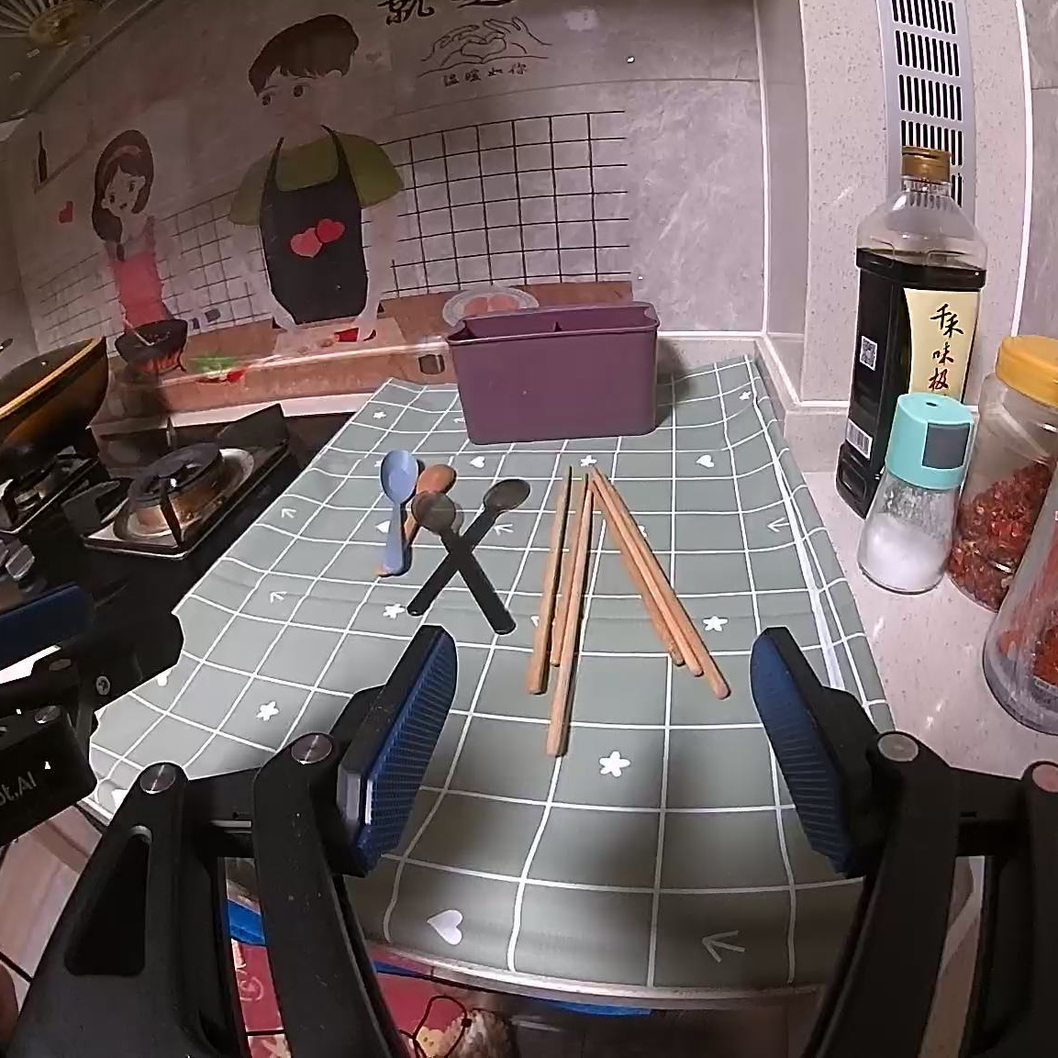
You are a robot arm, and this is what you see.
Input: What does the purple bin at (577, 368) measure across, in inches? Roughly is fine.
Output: 7 in
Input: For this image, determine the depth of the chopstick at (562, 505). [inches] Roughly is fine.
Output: 17 in
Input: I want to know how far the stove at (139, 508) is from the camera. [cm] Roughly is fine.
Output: 43 cm
